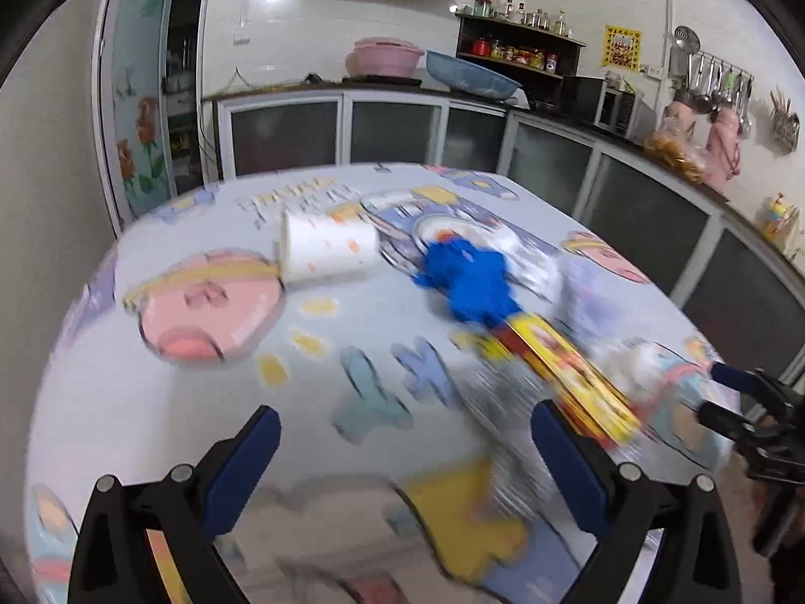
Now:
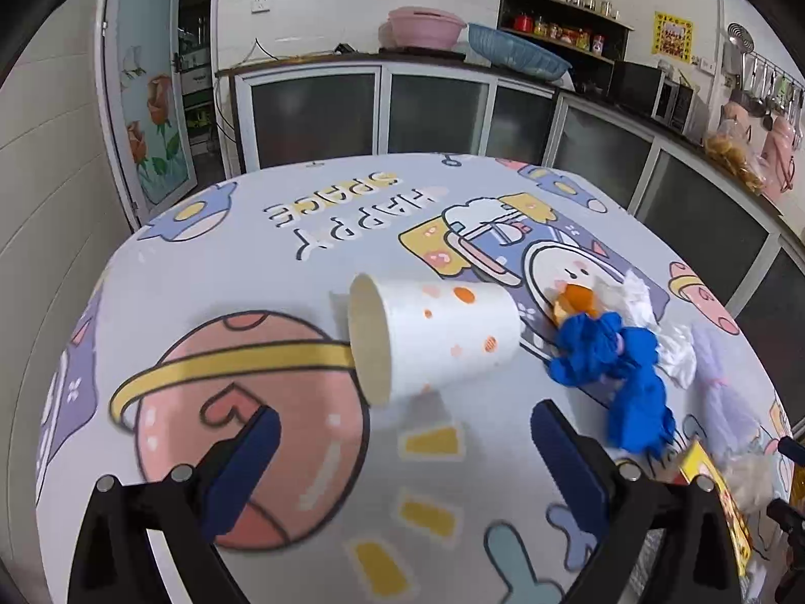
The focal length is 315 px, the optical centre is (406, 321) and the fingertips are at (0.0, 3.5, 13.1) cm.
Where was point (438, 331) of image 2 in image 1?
[318, 234]
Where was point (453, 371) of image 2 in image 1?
[329, 261]
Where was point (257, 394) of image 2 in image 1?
[220, 285]
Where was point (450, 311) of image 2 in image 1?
[328, 227]
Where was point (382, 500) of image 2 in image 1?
[280, 333]
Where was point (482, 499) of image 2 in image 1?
[344, 336]
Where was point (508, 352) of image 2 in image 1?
[369, 256]
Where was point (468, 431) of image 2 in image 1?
[342, 302]
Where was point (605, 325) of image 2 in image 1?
[452, 245]
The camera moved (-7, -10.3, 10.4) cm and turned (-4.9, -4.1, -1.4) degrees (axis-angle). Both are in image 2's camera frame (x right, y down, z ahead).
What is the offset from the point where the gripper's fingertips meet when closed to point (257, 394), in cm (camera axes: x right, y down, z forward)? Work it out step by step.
Same point in image 1: (220, 285)
Lens distortion: too large to triangulate
Estimated depth ≈ 16.8 cm
Right of the camera ≈ -8.9 cm
Down from the camera ≈ 4.3 cm
From the fingertips = (right, down, depth) − fingertips = (-8.9, 4.3, 16.8) − (0.0, 3.5, 13.1) = (-8.9, 0.8, 3.7) cm
Would closing now pinch that exact spot? no
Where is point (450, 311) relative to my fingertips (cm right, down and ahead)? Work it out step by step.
Same point in image 1: (328, 227)
Lens distortion: too large to triangulate
Estimated depth ≈ 14.9 cm
Right of the camera = (x − centre x) × depth ÷ focal length = (450 − 406) × 14.9 ÷ 315 = 2.1 cm
Down from the camera = (y − centre y) × depth ÷ focal length = (311 − 321) × 14.9 ÷ 315 = -0.5 cm
From the fingertips = (right, down, depth) − fingertips = (2.1, -0.5, 14.9) − (0.0, 3.5, 13.1) = (2.1, -4.0, 1.8) cm
Would closing now pinch that exact spot? no
